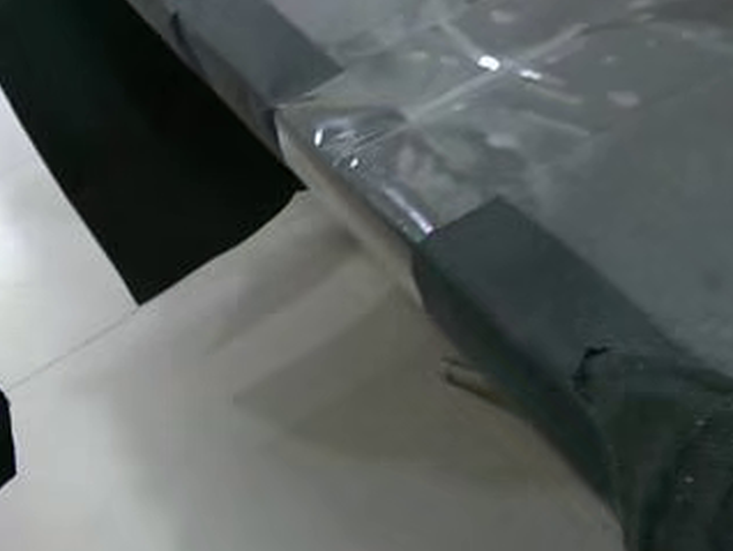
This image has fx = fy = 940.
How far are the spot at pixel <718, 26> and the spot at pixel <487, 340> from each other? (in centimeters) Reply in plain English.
As the crow flies, the spot at pixel <718, 26> to the spot at pixel <487, 340> is 8 centimetres.

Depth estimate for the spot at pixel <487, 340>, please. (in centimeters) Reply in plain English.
From the look of it, the spot at pixel <487, 340> is 15 centimetres from the camera.

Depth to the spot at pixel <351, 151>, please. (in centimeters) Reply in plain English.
The camera's distance to the spot at pixel <351, 151> comes out to 19 centimetres.

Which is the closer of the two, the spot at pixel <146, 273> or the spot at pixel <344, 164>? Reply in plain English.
The nearer to the camera, of the spot at pixel <146, 273> and the spot at pixel <344, 164>, is the spot at pixel <344, 164>.

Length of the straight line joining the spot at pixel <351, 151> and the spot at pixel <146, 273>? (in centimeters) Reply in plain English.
The spot at pixel <351, 151> and the spot at pixel <146, 273> are 81 centimetres apart.

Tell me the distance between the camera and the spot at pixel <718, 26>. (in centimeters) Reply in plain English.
The distance between the lens and the spot at pixel <718, 26> is 18 centimetres.

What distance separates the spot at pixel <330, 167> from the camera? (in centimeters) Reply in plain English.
The distance between the lens and the spot at pixel <330, 167> is 19 centimetres.

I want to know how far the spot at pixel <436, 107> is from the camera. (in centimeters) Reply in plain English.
The spot at pixel <436, 107> lies at roughly 19 centimetres from the camera.

